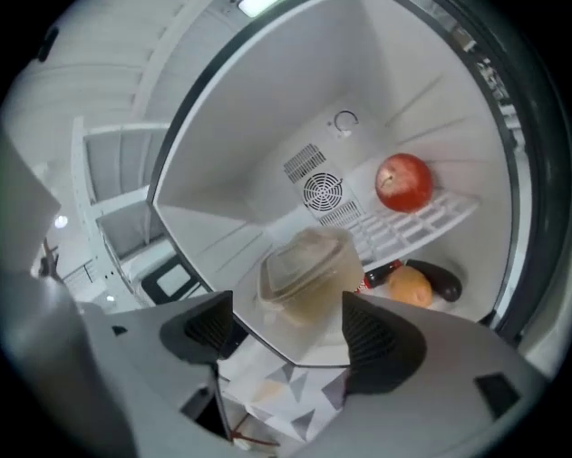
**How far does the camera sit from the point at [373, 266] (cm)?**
13.7 centimeters.

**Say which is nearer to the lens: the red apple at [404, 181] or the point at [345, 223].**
The red apple at [404, 181].

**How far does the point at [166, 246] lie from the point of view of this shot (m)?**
0.456 meters.

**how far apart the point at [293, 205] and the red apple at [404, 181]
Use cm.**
22.3 centimeters.

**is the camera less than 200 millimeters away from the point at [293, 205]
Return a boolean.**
False

